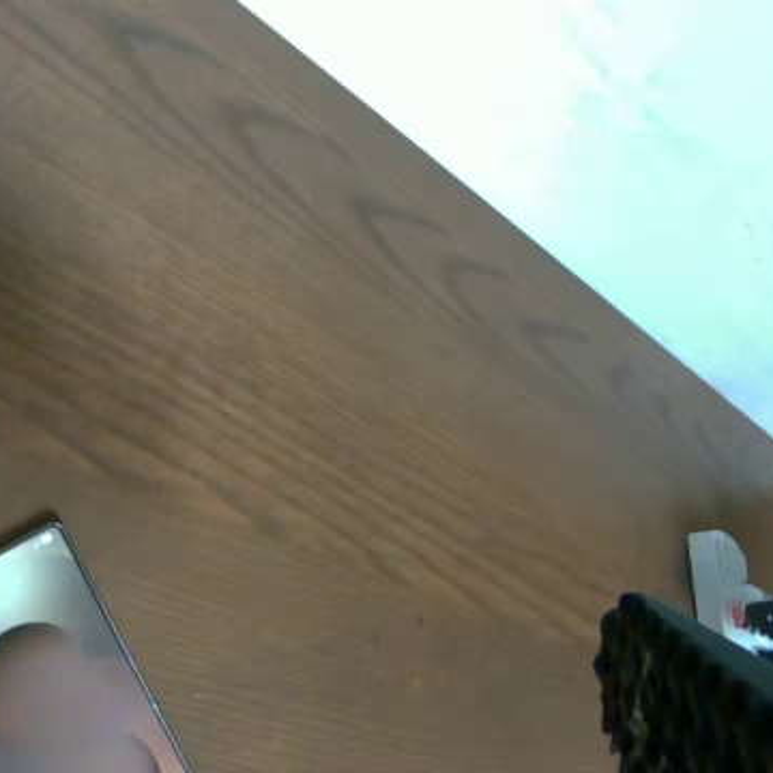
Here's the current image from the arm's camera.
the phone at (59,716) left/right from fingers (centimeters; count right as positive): -8.9
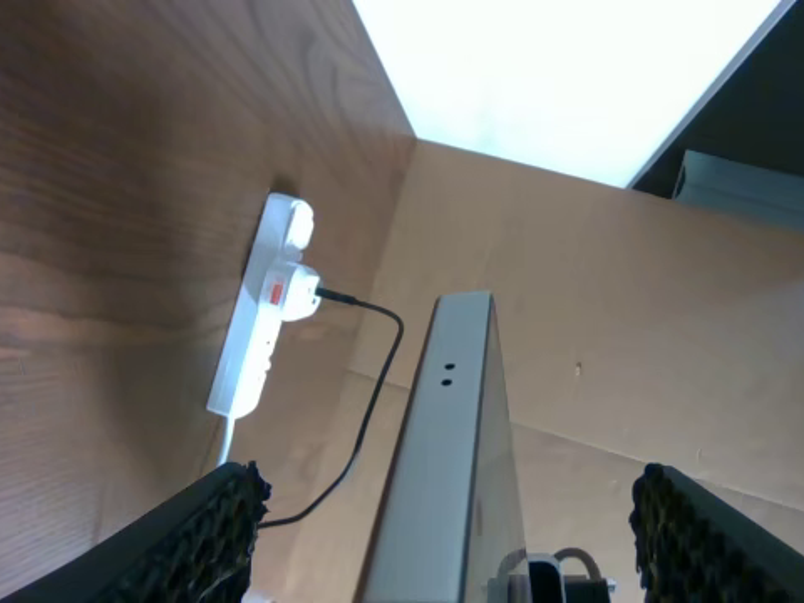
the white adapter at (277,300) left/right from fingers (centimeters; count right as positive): -14.8
